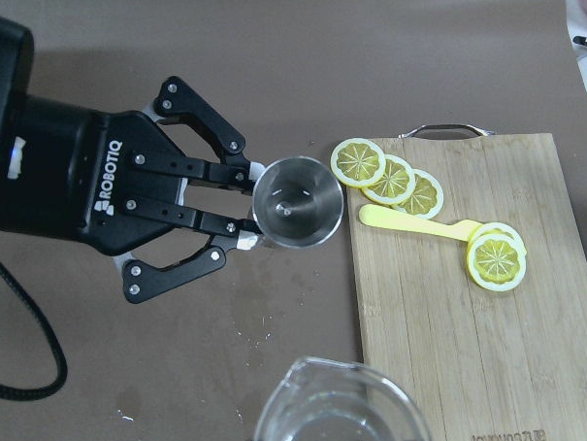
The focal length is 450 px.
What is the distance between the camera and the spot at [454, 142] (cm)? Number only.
49.3
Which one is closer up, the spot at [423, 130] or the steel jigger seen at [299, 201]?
steel jigger seen at [299, 201]
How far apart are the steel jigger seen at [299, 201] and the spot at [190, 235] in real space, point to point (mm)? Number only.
231
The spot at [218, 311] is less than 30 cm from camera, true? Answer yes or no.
No.
